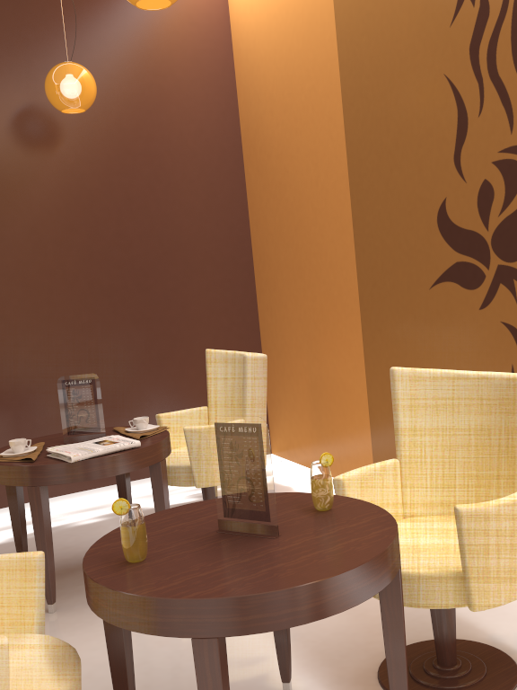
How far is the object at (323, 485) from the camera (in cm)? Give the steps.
Opposite edges: (323, 453), (323, 511)
Physical size ≈ 17.7 cm
Size in the image = 511 - 453 = 58 px
Focal length ≈ 800 px
Depth = focal length × physical size / size in the image = 800 × 17.7 / 58 = 244.1 cm
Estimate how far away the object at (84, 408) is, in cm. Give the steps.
Opposite edges: (77, 375), (84, 434)
Physical size ≈ 29.5 cm
Size in the image = √((84 - 77)² + (434 - 375)²) = 59 px
Depth = focal length × physical size / size in the image = 800 × 29.5 / 59 = 400.0 cm
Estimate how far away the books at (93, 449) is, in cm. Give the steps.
Opposite edges: (49, 457), (138, 440)
Physical size ≈ 41.7 cm
Size in the image = √((138 - 49)² + (457 - 440)²) = 91 px
Depth = focal length × physical size / size in the image = 800 × 41.7 / 91 = 366.6 cm
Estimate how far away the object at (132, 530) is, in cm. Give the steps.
Opposite edges: (123, 498), (139, 562)
Physical size ≈ 17.4 cm
Size in the image = √((139 - 123)² + (562 - 498)²) = 66 px
Depth = focal length × physical size / size in the image = 800 × 17.4 / 66 = 210.9 cm
